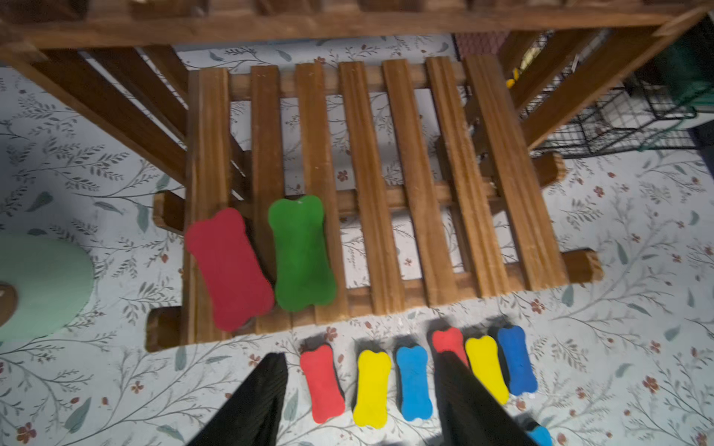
Is the gripper pointing at the red eraser at <239, 287> tightly enough, meaning within 1 inch?

no

